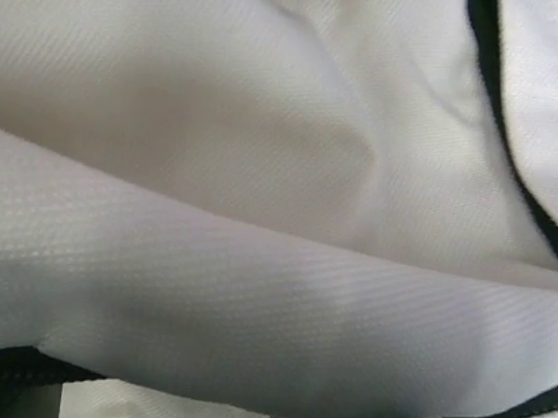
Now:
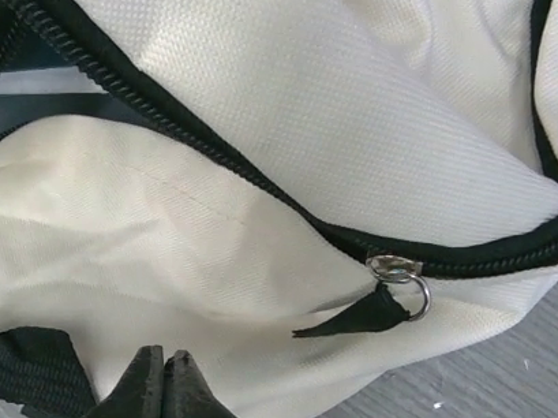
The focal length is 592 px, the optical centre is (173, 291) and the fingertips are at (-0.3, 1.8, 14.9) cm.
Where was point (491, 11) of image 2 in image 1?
[436, 77]
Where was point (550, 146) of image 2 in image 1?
out of view
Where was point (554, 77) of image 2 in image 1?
[532, 142]
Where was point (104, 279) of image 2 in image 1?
out of view
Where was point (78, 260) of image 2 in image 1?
out of view
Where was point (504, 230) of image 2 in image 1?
[547, 384]
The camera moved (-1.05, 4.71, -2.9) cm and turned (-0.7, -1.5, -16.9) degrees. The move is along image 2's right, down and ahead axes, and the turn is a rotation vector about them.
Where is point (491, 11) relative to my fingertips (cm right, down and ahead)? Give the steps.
Match in image 1: (436, 77)
Lens distortion: small
Corrected for the turn = (436, 77) rotated by (0.7, 1.5, 16.9) degrees = (509, 156)
Shift in y = 156 - 11 = 145 px
Pixels from centre = 156 - 291 = -135 px
Depth = (focal length * move down - pixels from centre * move ahead) / shift = (592 * 4.71 - (-135) * (-2.9)) / 145 = (2788.32 - 391.5) / 145 = 2396.82 / 145 = 16.5 cm
Right of the camera ≈ 9.0 cm
Down from the camera ≈ -8.0 cm
From the fingertips = (right, down, depth) - fingertips = (9.0, -8.0, 16.5) - (-0.3, 1.8, 14.9) = (9.3, -9.8, 1.6) cm
Between the fingers? no
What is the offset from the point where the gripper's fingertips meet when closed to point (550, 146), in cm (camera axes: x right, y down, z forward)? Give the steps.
Match in image 1: out of view, so can't triangulate
Depth ≈ 14.7 cm
Right of the camera = (x - centre x) * depth / focal length = (550 - 173) * 14.7 / 592 = 9.4 cm
Down from the camera = (y - centre y) * depth / focal length = (146 - 291) * 14.7 / 592 = -3.6 cm
From the fingertips = (right, down, depth) - fingertips = (9.4, -3.6, 14.7) - (-0.3, 1.8, 14.9) = (9.7, -5.4, -0.2) cm
Between the fingers? no
